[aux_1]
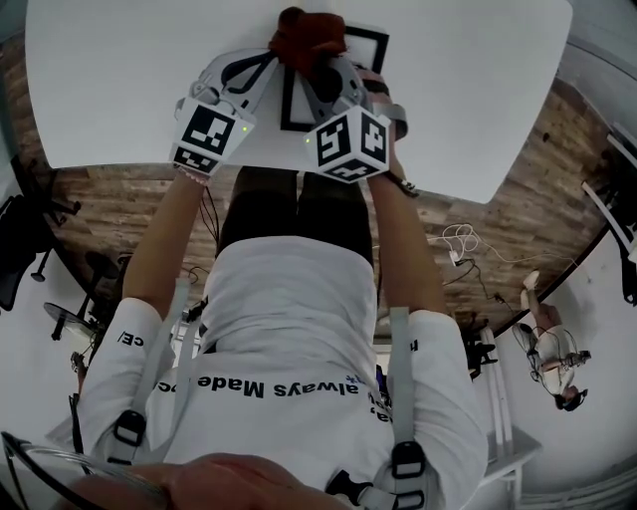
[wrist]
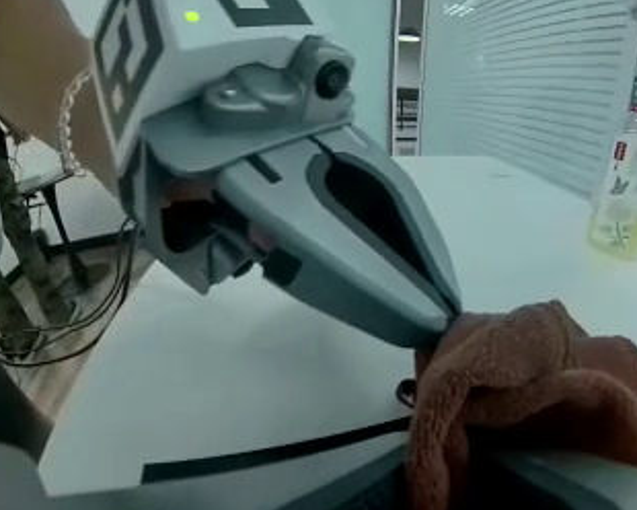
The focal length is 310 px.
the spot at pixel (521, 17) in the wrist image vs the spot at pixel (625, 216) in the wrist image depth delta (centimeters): 31.9
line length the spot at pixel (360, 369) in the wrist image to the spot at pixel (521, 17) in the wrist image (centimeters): 82.9
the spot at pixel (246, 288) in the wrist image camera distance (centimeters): 27.2
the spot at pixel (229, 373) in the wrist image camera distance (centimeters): 18.9
